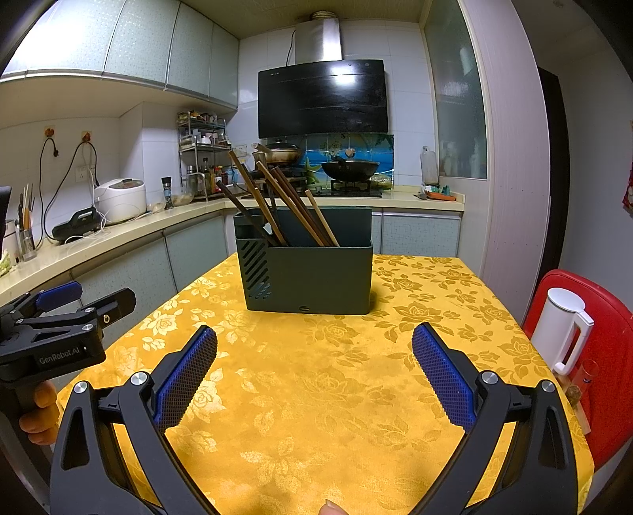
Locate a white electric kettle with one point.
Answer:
(562, 329)

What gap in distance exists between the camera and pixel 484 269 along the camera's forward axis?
2.481 feet

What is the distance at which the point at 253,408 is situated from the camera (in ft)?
0.704

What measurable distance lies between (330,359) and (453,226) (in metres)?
0.975

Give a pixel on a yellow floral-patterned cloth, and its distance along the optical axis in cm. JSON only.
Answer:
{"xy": [317, 396], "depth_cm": 23.1}

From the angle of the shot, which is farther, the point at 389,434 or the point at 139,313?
the point at 139,313

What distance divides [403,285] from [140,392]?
479 millimetres

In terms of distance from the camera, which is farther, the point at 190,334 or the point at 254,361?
the point at 190,334

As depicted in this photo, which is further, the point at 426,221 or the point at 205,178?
the point at 205,178

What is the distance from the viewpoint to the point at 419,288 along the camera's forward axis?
451 mm

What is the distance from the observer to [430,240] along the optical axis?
1.034 meters

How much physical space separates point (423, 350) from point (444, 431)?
167mm

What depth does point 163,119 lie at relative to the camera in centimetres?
105.9

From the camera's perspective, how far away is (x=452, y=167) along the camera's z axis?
1108 mm

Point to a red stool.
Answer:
[609, 357]

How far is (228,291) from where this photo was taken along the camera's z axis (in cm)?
47.5

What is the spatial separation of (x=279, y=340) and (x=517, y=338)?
367 millimetres

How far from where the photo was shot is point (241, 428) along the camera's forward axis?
18.8cm

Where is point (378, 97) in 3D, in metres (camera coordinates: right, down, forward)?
(0.390, -0.992, 1.211)

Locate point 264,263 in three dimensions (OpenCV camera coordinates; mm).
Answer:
(-76, 5, 372)
